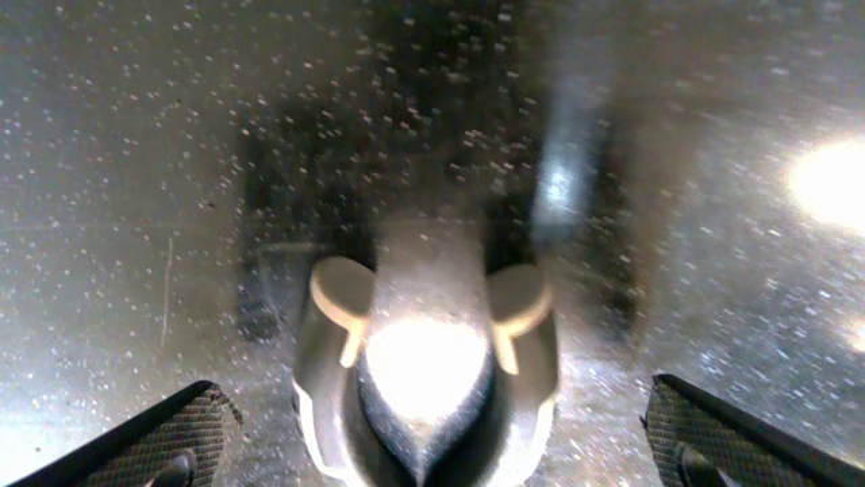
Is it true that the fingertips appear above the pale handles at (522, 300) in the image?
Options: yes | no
no
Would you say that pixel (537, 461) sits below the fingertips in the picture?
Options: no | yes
yes
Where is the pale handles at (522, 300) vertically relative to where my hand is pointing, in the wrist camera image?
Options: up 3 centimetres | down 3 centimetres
up 3 centimetres
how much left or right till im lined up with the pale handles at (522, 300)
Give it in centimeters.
Right 2 centimetres
